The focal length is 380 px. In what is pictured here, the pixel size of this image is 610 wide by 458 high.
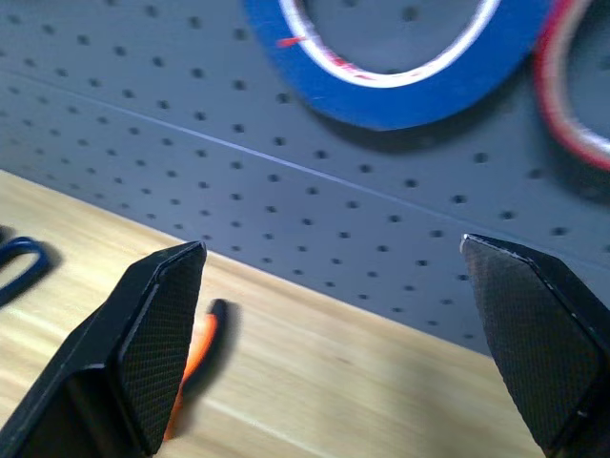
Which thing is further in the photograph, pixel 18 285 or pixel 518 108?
pixel 18 285

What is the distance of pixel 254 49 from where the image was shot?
6.94 inches

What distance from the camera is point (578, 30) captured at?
4.87 inches

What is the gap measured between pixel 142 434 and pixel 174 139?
0.195 m

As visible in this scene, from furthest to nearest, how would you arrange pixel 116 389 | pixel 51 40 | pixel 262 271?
1. pixel 262 271
2. pixel 51 40
3. pixel 116 389

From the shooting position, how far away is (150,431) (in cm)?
6.7

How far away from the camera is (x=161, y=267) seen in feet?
0.255

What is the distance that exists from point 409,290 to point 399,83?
0.137 m

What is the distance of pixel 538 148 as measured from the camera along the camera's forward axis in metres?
0.158

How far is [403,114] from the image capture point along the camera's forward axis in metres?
0.161

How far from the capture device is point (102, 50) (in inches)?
8.19

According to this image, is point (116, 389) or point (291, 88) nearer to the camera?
point (116, 389)

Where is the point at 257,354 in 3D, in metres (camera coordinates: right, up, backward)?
(-0.026, -0.077, -0.232)

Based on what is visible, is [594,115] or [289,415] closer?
[594,115]

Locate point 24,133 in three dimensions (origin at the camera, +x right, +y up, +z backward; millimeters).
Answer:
(-208, 73, -282)

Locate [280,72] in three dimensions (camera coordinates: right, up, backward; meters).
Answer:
(-0.009, 0.074, -0.177)

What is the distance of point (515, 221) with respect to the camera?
0.619 feet

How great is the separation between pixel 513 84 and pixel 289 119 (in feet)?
0.332

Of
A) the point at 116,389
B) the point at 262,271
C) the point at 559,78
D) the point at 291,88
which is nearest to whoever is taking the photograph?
the point at 116,389

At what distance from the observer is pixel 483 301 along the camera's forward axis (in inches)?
3.67

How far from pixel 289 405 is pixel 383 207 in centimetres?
12.3

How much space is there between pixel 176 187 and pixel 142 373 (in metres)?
0.208

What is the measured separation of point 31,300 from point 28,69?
0.481 feet
